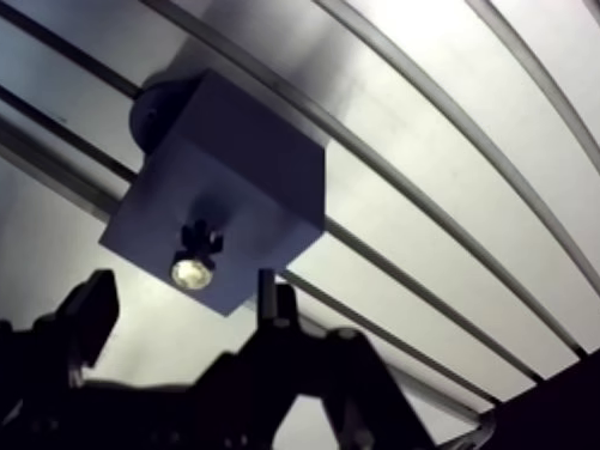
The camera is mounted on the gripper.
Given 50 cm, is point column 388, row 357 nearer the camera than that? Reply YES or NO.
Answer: YES
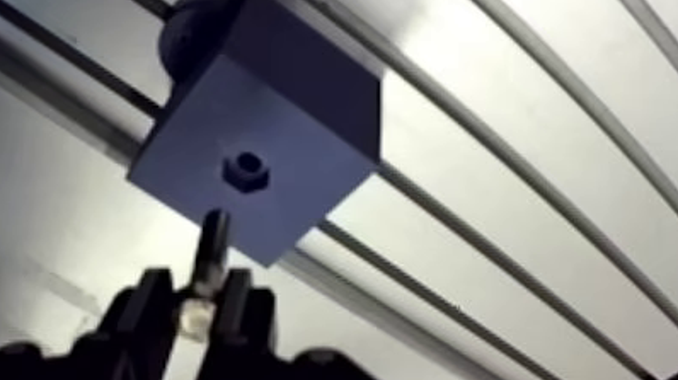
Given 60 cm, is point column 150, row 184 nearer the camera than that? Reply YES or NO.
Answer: YES
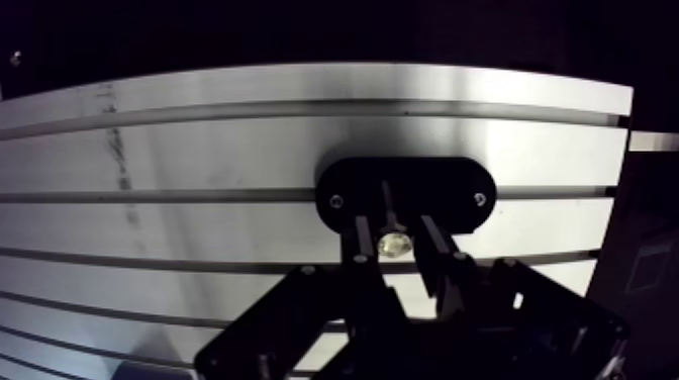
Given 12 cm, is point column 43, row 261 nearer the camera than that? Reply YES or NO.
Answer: NO
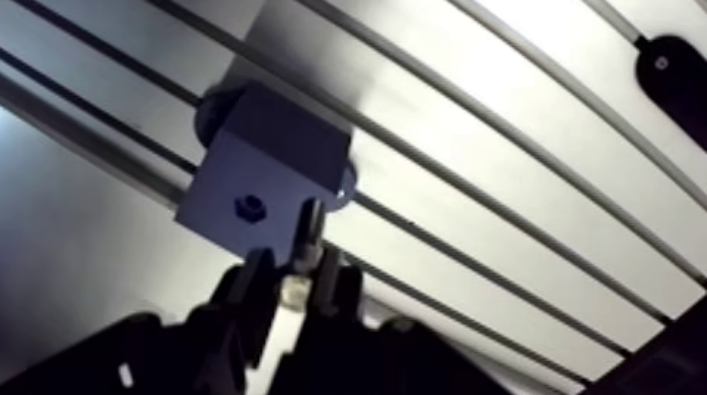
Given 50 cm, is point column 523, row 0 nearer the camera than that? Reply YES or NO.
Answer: YES
